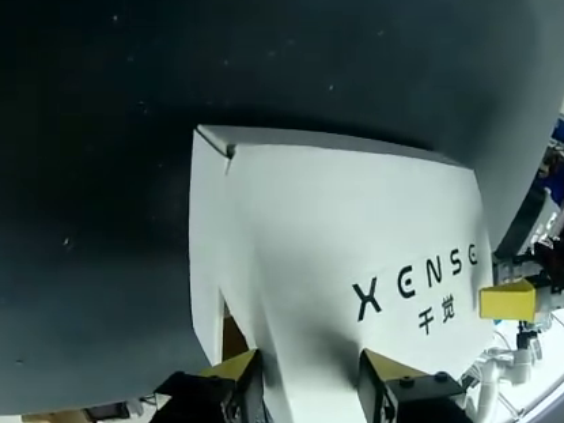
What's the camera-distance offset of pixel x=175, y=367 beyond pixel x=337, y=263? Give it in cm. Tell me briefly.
by 9 centimeters
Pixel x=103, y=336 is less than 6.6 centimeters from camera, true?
Nope
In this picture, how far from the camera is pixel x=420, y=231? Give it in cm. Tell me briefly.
Roughly 14 centimeters from the viewpoint.
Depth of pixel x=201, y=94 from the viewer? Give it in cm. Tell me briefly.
Estimated at 12 centimeters.
